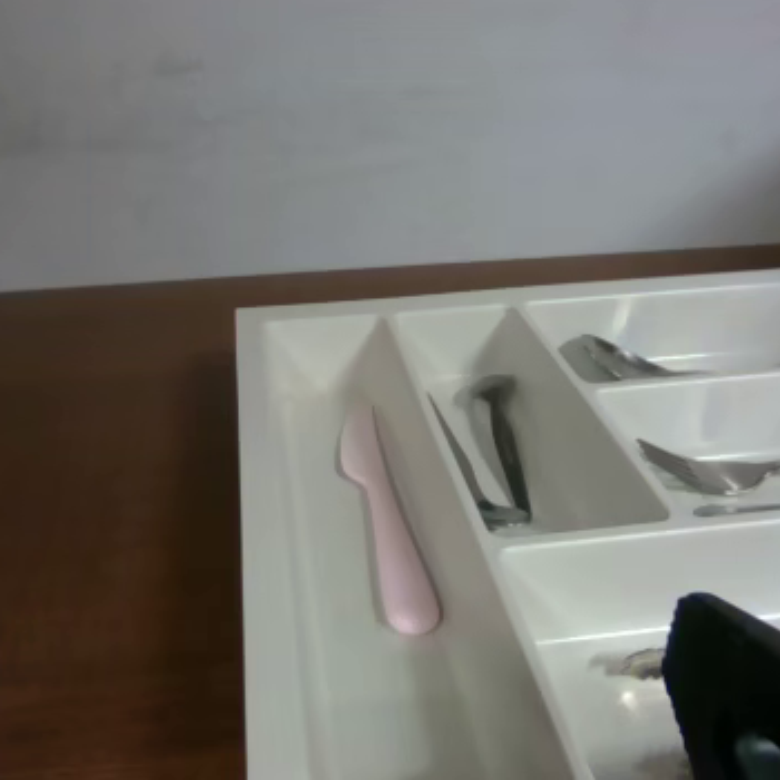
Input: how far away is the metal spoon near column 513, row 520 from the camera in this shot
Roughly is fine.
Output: 35 centimetres
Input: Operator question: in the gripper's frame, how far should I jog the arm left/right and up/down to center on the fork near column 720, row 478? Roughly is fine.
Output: Right: 20 centimetres, down: 14 centimetres
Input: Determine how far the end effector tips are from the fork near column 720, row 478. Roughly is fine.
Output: 34 centimetres
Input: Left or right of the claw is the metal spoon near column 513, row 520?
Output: Right
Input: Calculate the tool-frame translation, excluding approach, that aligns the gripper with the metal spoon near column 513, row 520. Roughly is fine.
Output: Right: 9 centimetres, down: 14 centimetres
